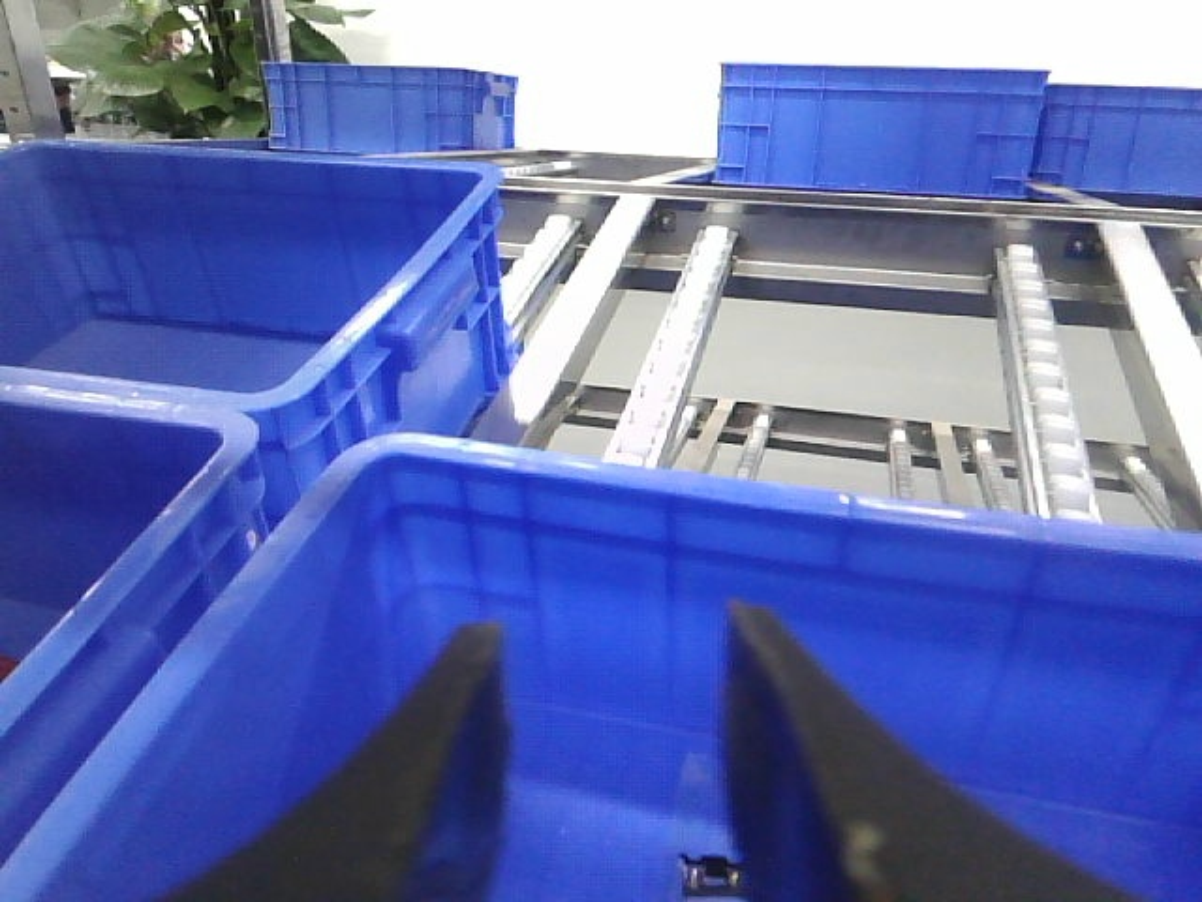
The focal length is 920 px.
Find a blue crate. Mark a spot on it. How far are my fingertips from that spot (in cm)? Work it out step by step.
Where the fingertips would meet: at (618, 683), depth: about 11.7 cm
Blue crate: at (799, 126), depth: about 134.5 cm
Ahead = object depth - fingertip depth = 134.5 - 11.7 = 122.8 cm
Right of the fingertips: about 29.3 cm
Down from the fingertips: about -47.0 cm
Distance = sqrt(ahead^2 + right^2 + down^2) = sqrt(122.8^2 + 29.3^2 + (-47.0)^2) = 134.7 cm
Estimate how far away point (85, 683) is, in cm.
32.4
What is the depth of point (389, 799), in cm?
7.7
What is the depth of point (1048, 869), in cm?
6.4
